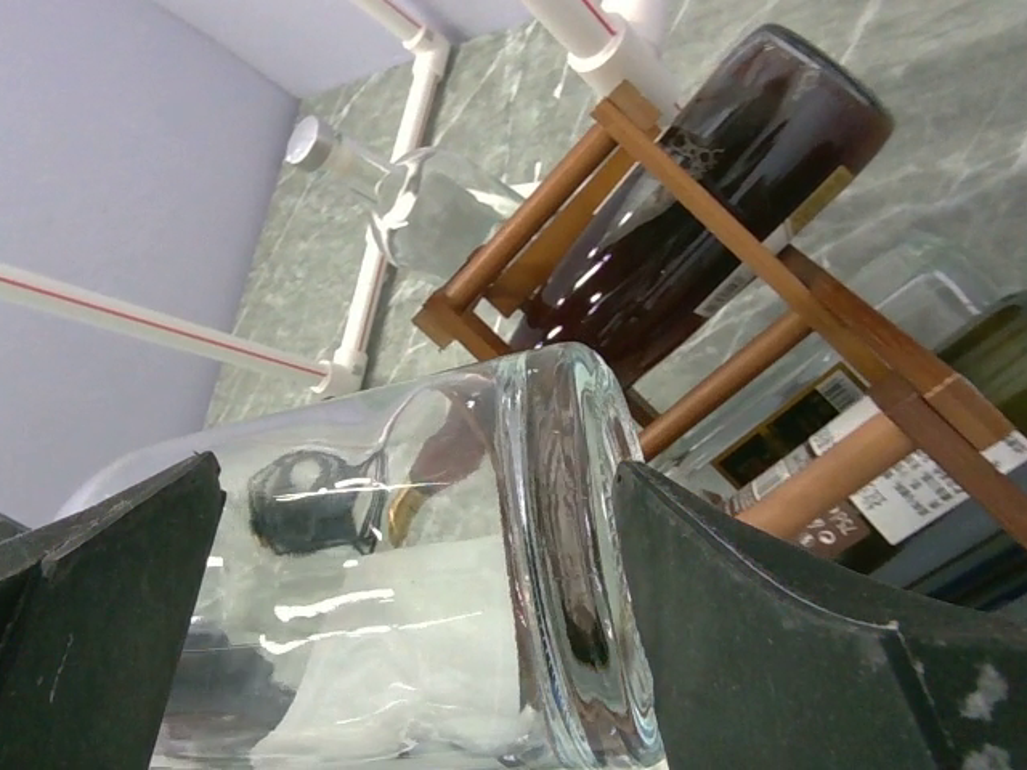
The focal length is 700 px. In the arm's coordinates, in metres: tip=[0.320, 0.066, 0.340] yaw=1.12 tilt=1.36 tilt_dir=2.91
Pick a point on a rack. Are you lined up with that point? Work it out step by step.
Rack: at (939, 417)
Spot straight below the gripper: (468, 483)
Offset right in the image ≈ 0.080 m
Offset up in the image ≈ 0.016 m
Image right, in the arm's axes = (cos(yaw), sin(yaw)) = (cos(1.12), sin(1.12)) = (0.436, 0.900)
Image up, in the arm's axes = (-sin(yaw), cos(yaw)) = (-0.900, 0.436)
Move = offset right × image right + offset up × image up = 0.080 × (0.436, 0.900) + 0.016 × (-0.900, 0.436) = (0.020, 0.079) m
Target = tip + move = (0.320, 0.066) + (0.020, 0.079) = (0.340, 0.145) m
Distance to move = √(0.020² + 0.079²) = 0.081 m
Lined up (within 0.02 m)? 0.081 ≥ 0.02, so no
